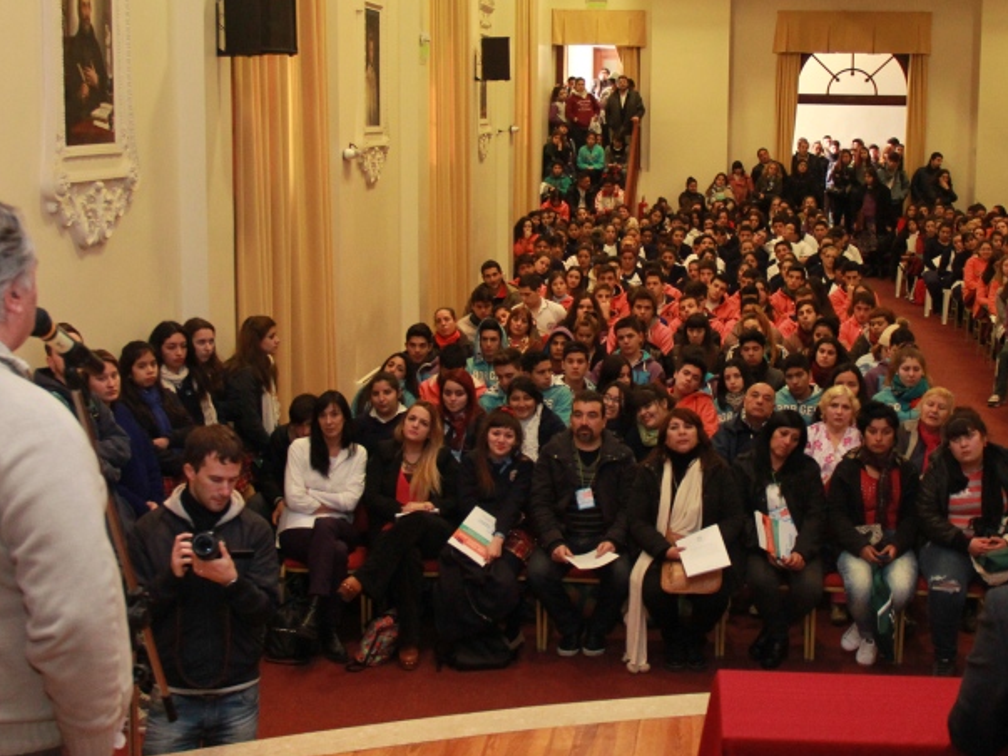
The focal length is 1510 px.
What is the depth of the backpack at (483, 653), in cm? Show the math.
Edges: (442, 663), (509, 644)
Physical size ≈ 30.4 cm
Size in the image = √((509 − 442)² + (663 − 644)²) = 70 px
Distance = focal length × physical size ÷ size in the image = 1510 × 30.4 ÷ 70 = 655.8 cm
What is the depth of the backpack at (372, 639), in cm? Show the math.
Edges: (389, 613), (362, 669)
Physical size ≈ 27.3 cm
Size in the image = √((389 − 362)² + (669 − 613)²) = 62 px
Distance = focal length × physical size ÷ size in the image = 1510 × 27.3 ÷ 62 = 664.9 cm
